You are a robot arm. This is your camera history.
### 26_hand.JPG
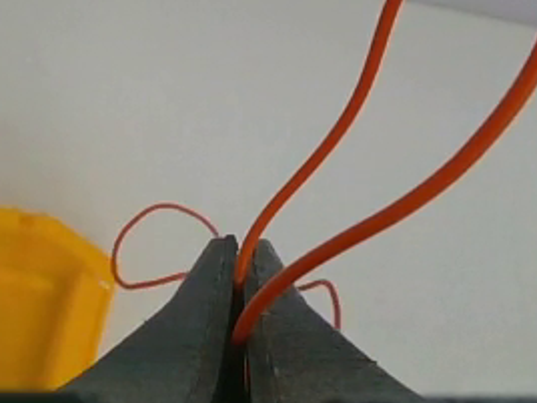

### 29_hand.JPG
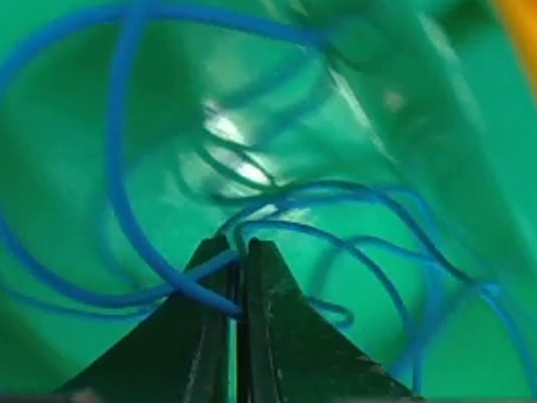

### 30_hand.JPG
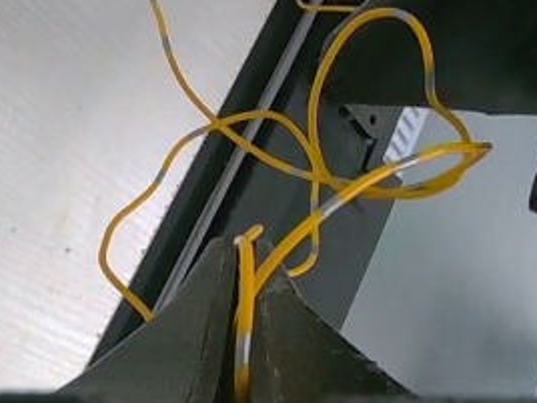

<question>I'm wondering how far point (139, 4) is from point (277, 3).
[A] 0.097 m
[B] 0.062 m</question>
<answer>[A]</answer>
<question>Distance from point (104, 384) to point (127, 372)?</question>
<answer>0.004 m</answer>
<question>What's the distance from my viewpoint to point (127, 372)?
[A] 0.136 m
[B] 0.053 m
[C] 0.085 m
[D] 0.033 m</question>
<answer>[C]</answer>
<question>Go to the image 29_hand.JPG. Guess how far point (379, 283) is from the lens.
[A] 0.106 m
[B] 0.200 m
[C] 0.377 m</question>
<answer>[B]</answer>
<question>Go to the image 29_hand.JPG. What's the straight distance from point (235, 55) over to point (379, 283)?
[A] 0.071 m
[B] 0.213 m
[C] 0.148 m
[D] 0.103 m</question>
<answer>[A]</answer>
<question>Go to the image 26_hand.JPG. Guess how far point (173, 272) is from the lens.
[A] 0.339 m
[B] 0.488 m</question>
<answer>[B]</answer>
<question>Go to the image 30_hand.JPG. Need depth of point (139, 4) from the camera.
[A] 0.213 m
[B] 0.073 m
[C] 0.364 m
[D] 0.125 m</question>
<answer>[C]</answer>
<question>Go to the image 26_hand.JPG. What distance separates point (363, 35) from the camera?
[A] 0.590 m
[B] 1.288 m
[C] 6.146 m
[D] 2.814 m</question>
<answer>[A]</answer>
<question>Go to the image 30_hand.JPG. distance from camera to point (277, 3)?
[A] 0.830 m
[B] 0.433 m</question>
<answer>[B]</answer>
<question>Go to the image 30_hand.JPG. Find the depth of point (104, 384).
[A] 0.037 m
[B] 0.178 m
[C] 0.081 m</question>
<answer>[C]</answer>
